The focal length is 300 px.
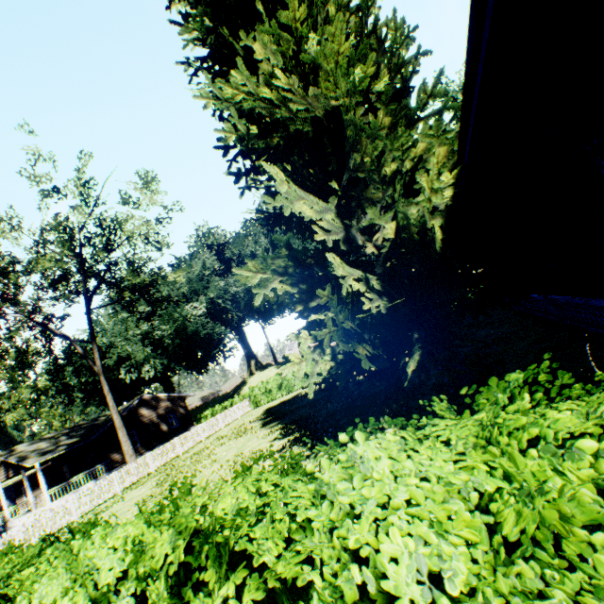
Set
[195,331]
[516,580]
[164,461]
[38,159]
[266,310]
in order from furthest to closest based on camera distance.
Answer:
1. [266,310]
2. [195,331]
3. [164,461]
4. [38,159]
5. [516,580]

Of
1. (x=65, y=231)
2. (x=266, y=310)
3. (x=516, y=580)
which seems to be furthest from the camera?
(x=266, y=310)

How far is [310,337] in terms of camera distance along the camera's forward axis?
7.48 meters

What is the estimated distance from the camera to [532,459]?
3.67 feet

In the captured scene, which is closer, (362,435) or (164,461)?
(362,435)

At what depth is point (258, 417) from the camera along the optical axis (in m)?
24.0

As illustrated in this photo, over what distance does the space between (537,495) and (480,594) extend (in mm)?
412

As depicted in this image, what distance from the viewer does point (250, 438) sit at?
1666 cm

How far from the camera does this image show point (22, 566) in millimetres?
3342

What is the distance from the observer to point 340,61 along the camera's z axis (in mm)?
7234

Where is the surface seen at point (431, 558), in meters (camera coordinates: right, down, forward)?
(0.46, 0.91, 1.08)

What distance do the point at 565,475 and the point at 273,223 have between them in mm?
9973

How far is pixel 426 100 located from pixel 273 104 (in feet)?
15.5

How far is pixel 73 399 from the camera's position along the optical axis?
43.6m

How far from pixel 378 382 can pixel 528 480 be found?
1452 cm

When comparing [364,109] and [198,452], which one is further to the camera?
[198,452]

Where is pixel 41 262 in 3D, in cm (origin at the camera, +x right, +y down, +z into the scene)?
(-1741, -262, 2022)

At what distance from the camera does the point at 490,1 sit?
2.22 metres

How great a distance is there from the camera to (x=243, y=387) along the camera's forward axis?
183ft

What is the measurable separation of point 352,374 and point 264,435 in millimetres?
9698

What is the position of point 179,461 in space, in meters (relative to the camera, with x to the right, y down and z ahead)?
(-8.57, 11.16, 21.19)

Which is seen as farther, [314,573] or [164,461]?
[164,461]

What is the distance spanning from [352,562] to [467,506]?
24.7 inches
